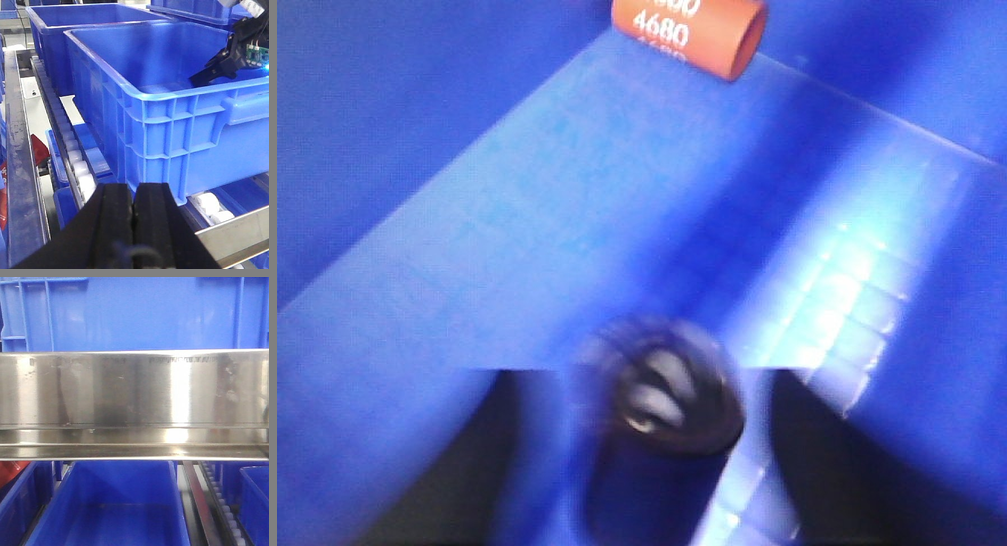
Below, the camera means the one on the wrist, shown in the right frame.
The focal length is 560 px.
> Please tell me the depth of the orange cylinder at (690, 29) as seen from the camera. In mm, please.
About 365 millimetres from the camera.
> Has the blue plastic bin at (481, 226) got more than 200 millimetres of space between it and the camera? (Y/N)
Y
> How much is the distance from the blue plastic bin at (481, 226) to the orange cylinder at (690, 29) (mm)?
182 millimetres or so.
> What's the distance to the small near-black cylindrical capacitor at (670, 416) from the camera position (mm)?
Somewhere near 133 millimetres.
> Would you say the spot at pixel (431, 370) lies more than 100 millimetres from where the camera is? (Y/N)
Y
> quick check: the spot at pixel (705, 108) or the spot at pixel (313, 235) closer to cam?
That would be the spot at pixel (313, 235).
